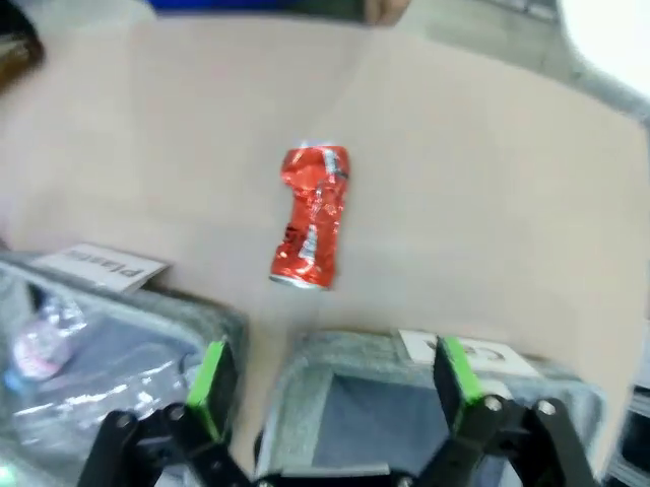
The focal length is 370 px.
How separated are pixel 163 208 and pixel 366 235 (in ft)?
0.659

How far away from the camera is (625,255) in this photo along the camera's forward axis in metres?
0.322

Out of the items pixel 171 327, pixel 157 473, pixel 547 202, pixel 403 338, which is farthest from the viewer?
pixel 547 202

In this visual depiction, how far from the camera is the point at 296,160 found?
0.300 metres

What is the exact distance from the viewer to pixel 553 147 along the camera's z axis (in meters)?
0.335

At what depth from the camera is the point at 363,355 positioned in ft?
0.814

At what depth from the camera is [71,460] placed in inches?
11.67

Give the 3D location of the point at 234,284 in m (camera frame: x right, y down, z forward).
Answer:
(-0.084, 0.031, 0.332)

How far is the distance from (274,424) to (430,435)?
0.163m

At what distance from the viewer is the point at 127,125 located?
1.149 feet

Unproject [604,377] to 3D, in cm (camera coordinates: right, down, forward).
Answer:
(31.7, 14.4, 31.2)

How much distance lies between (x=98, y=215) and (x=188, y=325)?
20.2 centimetres

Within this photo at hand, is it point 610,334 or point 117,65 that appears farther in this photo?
point 117,65

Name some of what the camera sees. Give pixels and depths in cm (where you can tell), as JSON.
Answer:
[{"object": "basket", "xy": [336, 344]}, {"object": "red can", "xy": [309, 219], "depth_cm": 29.8}, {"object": "table", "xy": [489, 202], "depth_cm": 33.2}]

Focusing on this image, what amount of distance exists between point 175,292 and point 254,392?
12.1 cm

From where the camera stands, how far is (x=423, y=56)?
0.348m

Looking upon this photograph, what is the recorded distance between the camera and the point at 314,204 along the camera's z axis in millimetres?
296

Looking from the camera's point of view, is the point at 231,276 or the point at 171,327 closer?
the point at 171,327
